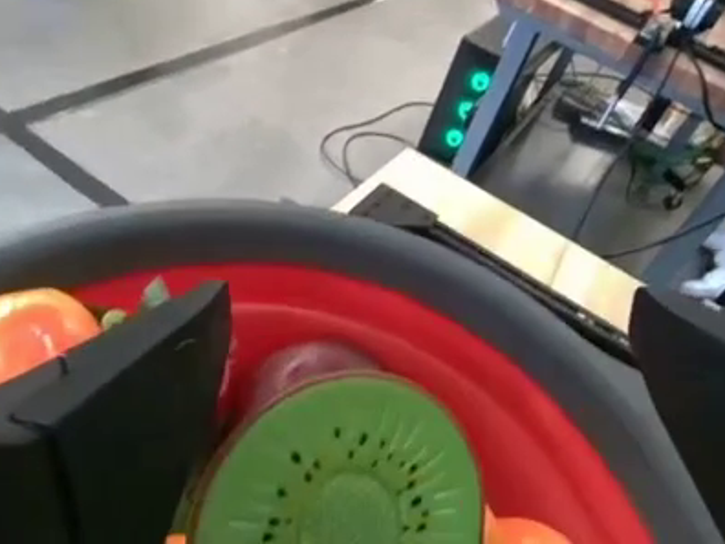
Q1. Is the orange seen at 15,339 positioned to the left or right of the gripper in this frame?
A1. left

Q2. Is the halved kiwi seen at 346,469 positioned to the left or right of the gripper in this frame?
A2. left

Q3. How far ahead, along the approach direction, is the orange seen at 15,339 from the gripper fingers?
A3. about 0.8cm

